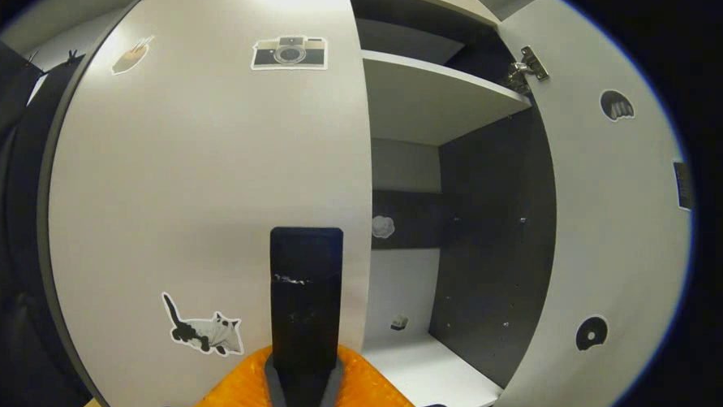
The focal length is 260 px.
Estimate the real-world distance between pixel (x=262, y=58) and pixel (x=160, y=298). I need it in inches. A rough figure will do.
Best guess: 8 inches.
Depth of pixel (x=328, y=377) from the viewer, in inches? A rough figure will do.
Around 4 inches.
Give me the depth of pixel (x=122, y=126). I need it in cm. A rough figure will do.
Somewhere near 12 centimeters.
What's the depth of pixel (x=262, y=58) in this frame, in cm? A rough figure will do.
It's roughly 15 centimeters from the lens.
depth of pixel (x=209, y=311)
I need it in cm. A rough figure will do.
The depth is 13 centimeters.
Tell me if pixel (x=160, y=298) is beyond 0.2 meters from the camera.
Nope
